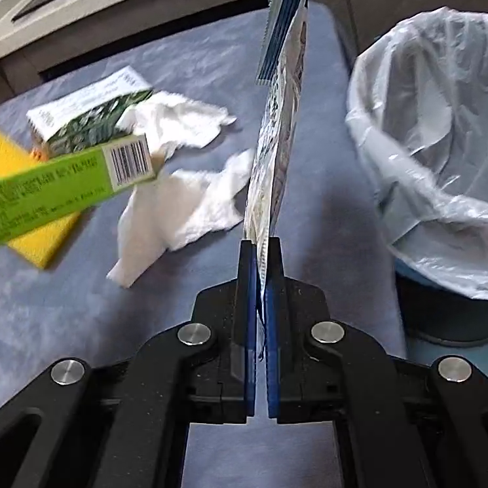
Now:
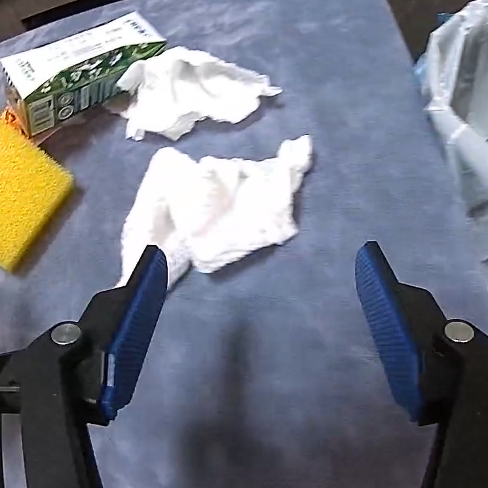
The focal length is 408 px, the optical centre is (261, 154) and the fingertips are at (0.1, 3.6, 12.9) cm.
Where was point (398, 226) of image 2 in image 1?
[316, 213]
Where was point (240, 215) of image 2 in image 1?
[197, 210]
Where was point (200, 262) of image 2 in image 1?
[171, 243]
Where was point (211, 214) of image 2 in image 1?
[177, 210]
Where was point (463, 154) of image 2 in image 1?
[369, 152]
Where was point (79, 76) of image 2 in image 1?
[87, 121]
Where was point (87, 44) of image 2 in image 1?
[91, 95]
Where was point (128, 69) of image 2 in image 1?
[124, 113]
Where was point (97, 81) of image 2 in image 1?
[100, 124]
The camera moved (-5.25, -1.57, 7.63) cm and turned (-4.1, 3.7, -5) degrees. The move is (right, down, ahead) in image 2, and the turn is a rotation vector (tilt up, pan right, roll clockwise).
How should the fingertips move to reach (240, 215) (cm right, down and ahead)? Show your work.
In image 1: (197, 210)
Lens distortion: small
With the camera's turn undone = (197, 210) rotated by (4.1, -3.7, 5) degrees = (167, 174)
Shift in x = 167 − 240 = -73 px
Pixels from centre = 167 − 261 = -94 px
Depth = (focal length × move right − pixels from centre × move ahead) ÷ shift = (408 × (-5.25) − (-94) × 7.63) ÷ (-73) = (-2142 − (-717.22)) ÷ (-73) = -1424.78 ÷ (-73) = 19.5 cm
Right of the camera = (x − centre x) × depth ÷ focal length = (240 − 261) × 19.5 ÷ 408 = -1.0 cm
Down from the camera = (y − centre y) × depth ÷ focal length = (215 − 154) × 19.5 ÷ 408 = 2.9 cm
From the fingertips = (right, down, depth) − fingertips = (-1.0, 2.9, 19.5) − (0.1, 3.6, 12.9) = (-1.1, -0.7, 6.6) cm
Between the fingers? no
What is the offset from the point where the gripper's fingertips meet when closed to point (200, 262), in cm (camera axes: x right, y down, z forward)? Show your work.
In image 1: (171, 243)
Lens distortion: small
With the camera's turn undone = (171, 243) rotated by (4.1, -3.7, 5) degrees = (138, 205)
Shift in x = 138 − 200 = -62 px
Pixels from centre = 138 − 261 = -123 px
Depth = (focal length × move right − pixels from centre × move ahead) ÷ shift = (408 × (-5.25) − (-123) × 7.63) ÷ (-62) = (-2142 − (-938.49)) ÷ (-62) = -1203.51 ÷ (-62) = 19.4 cm
Right of the camera ≈ -3.0 cm
Down from the camera ≈ 5.3 cm
From the fingertips = (right, down, depth) − fingertips = (-3.0, 5.3, 19.4) − (0.1, 3.6, 12.9) = (-3.1, 1.7, 6.5) cm
Between the fingers? no
